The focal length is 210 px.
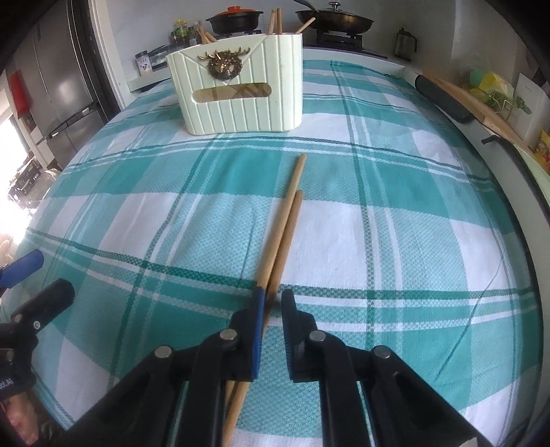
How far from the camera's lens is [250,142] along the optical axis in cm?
22.8

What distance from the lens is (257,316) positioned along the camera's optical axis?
9.3cm

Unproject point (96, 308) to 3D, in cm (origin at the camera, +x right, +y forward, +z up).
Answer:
(-15.2, 12.9, -6.1)

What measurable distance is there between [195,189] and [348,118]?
0.231 m

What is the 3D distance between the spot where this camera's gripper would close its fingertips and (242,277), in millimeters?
26

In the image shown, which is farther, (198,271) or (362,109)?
(362,109)

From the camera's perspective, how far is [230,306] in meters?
0.131

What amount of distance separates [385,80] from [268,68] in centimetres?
49.2

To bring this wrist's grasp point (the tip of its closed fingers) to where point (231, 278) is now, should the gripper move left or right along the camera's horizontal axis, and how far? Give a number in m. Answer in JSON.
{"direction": "left", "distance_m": 0.029}

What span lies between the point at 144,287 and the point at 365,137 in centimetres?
28.7

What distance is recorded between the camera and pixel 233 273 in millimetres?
144

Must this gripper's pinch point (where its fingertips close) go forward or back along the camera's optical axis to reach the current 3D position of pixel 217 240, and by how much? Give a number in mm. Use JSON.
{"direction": "forward", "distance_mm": 30}

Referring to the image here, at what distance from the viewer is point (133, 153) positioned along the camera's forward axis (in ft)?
0.842

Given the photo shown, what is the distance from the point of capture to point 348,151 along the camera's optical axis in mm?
211

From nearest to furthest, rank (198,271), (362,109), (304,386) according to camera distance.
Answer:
(304,386) → (198,271) → (362,109)

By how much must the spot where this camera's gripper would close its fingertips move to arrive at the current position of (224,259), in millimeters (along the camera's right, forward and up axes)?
(-35, 21, 21)

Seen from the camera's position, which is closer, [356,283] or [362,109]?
[356,283]

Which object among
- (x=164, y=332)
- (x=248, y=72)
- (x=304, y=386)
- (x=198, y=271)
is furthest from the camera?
(x=248, y=72)

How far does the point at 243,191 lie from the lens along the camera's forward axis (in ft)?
0.609

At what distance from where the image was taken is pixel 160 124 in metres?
0.299

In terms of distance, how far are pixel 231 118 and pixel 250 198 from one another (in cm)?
12.9

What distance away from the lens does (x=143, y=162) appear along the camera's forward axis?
235mm

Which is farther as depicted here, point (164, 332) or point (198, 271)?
point (198, 271)

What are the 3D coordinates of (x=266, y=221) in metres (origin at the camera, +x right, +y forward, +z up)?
(-0.004, 0.166, 0.013)

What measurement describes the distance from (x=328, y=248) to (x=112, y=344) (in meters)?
0.184

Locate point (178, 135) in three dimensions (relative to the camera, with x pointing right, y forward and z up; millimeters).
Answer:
(-137, 263, 150)
